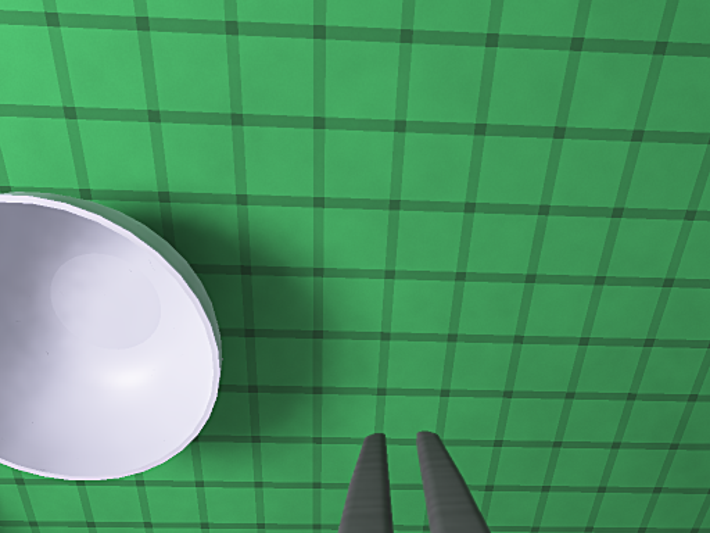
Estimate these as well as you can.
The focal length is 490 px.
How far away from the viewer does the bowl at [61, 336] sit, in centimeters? 28.6 centimeters
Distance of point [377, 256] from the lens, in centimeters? 27.4 centimeters
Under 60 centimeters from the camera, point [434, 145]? yes
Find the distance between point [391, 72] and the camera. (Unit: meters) 0.237 meters
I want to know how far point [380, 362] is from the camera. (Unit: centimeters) 30.1 centimeters
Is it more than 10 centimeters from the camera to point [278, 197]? yes
